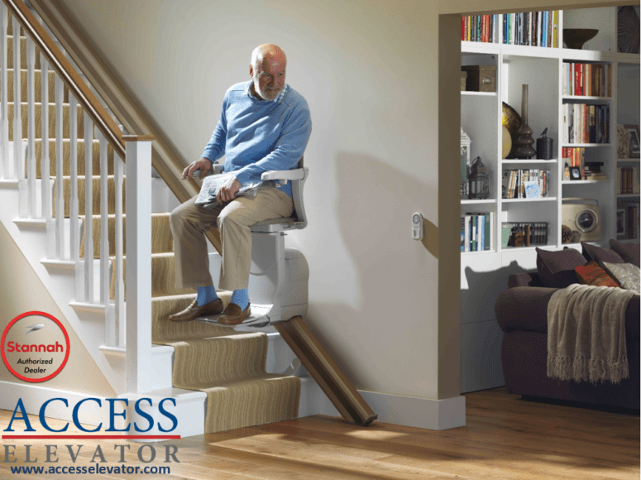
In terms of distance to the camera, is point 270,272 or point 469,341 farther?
point 469,341

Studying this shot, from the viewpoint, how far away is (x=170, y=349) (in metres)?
4.82

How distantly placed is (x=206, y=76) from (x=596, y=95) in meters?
2.98

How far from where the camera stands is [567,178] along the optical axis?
22.9 feet

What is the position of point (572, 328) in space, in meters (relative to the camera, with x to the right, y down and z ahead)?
(1.35, 0.47, 5.40)

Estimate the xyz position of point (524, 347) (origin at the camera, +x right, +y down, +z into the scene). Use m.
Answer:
(1.14, 0.60, 5.66)

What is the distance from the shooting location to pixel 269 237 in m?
4.95

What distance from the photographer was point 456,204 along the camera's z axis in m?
4.95

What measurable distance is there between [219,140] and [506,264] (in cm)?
207

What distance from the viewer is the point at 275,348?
532 centimetres

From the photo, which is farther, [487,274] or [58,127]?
[487,274]

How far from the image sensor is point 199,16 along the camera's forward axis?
5.75 m

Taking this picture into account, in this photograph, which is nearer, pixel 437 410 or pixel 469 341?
pixel 437 410

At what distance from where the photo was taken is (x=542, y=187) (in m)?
6.66

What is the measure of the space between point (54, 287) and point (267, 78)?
1.53 m

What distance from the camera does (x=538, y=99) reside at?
6.68 meters

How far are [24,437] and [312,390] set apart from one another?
146cm

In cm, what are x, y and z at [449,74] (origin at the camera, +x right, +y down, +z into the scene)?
(62, -79, 486)

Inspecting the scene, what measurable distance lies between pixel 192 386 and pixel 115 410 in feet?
1.25

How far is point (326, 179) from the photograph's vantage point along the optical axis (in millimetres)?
5254

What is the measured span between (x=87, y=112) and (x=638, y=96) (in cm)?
448
